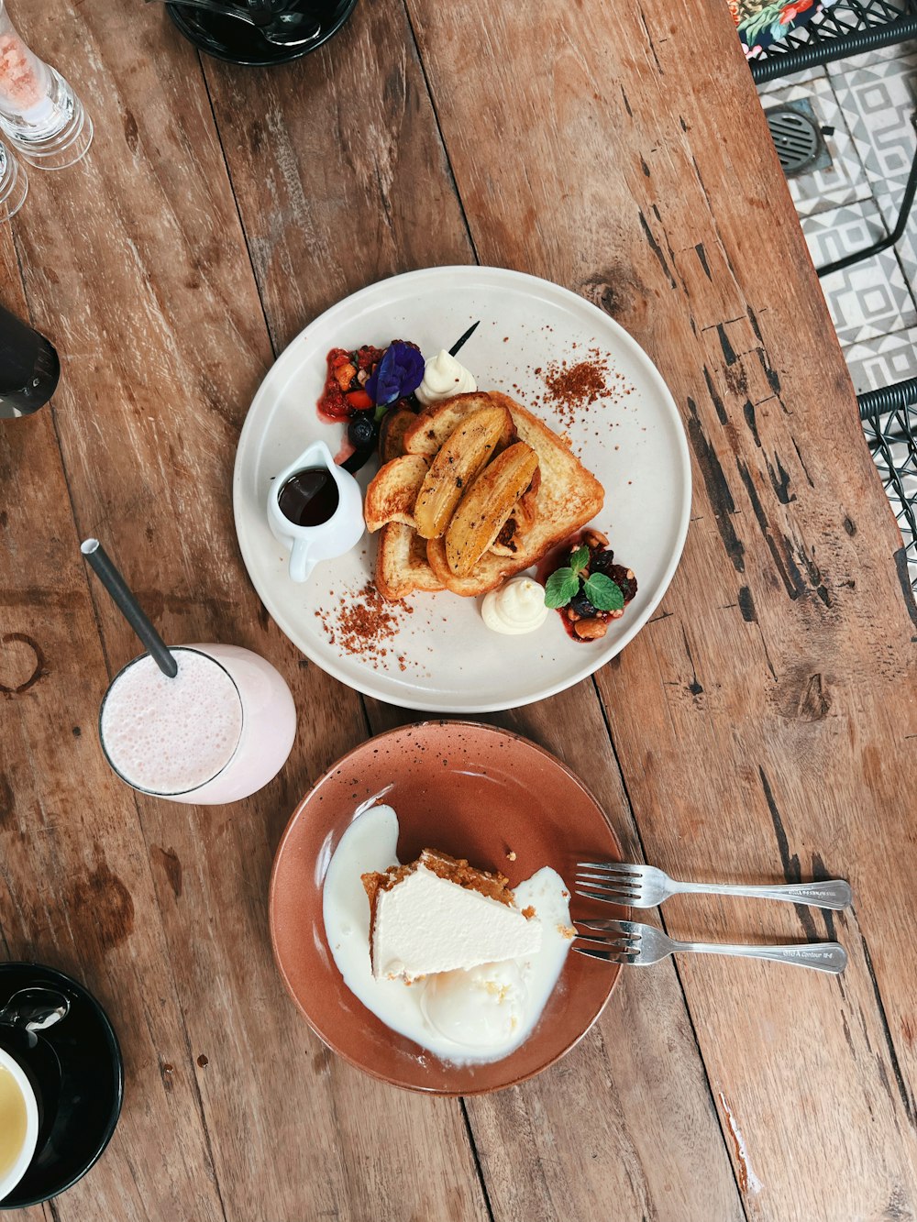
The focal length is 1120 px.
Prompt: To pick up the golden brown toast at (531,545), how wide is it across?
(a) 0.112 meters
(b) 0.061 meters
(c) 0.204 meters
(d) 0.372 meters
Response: (a)

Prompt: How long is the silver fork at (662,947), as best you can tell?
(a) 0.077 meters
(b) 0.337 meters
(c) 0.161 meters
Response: (c)

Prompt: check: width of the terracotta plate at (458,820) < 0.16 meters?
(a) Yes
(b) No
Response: (b)

